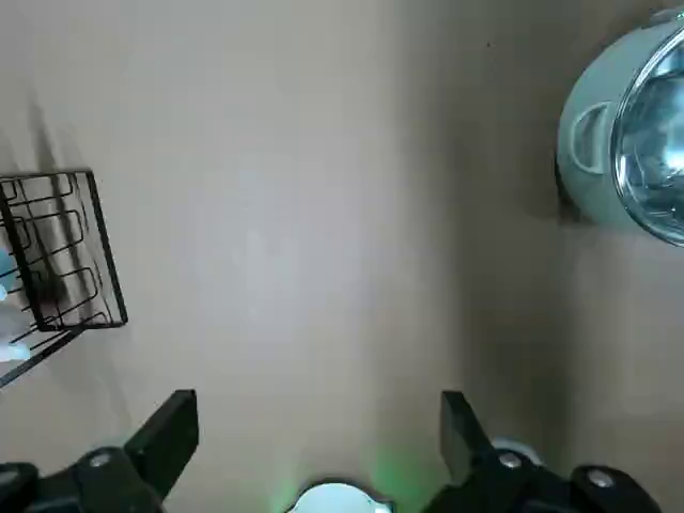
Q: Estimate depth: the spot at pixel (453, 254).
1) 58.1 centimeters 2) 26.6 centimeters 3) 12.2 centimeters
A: 1
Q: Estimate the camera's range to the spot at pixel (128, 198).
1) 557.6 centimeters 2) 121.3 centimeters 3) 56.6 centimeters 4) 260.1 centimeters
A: 3
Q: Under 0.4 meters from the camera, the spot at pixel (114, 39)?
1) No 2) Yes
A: 1
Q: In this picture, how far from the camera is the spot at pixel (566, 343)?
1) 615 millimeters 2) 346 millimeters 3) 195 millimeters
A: 1
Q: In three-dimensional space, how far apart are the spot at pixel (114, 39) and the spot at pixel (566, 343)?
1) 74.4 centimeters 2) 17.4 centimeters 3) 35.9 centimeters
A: 1
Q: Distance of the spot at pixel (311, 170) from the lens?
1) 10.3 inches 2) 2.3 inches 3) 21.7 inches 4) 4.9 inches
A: 3
